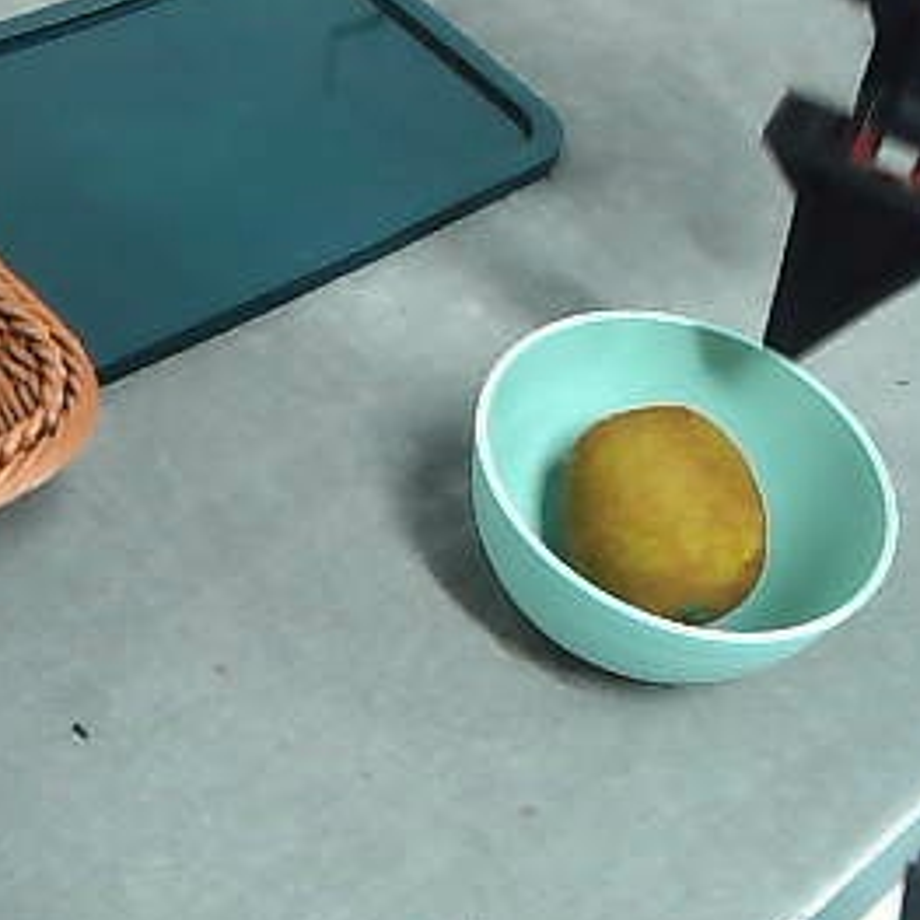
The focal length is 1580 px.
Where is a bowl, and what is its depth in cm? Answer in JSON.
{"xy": [617, 617], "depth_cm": 42.0}
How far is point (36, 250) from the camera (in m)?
0.53
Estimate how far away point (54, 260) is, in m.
0.53
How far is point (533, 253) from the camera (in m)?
0.58
